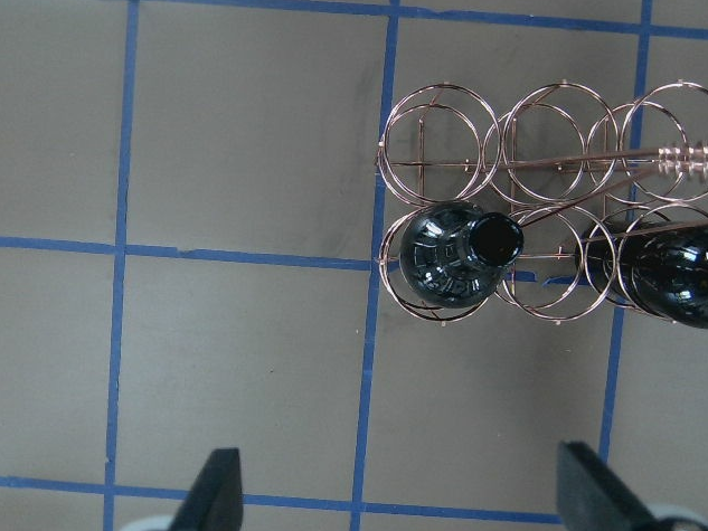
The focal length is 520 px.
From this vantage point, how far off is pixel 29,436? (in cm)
Estimated at 51.3 cm.

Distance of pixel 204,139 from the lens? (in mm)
Looks like 491 mm.

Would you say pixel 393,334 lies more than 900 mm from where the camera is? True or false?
False.

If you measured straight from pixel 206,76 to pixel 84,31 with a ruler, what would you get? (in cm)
Approximately 12.2 cm.

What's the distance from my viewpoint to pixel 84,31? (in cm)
That's 48.5 cm.

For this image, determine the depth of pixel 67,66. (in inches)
I'd estimate 19.2 in.

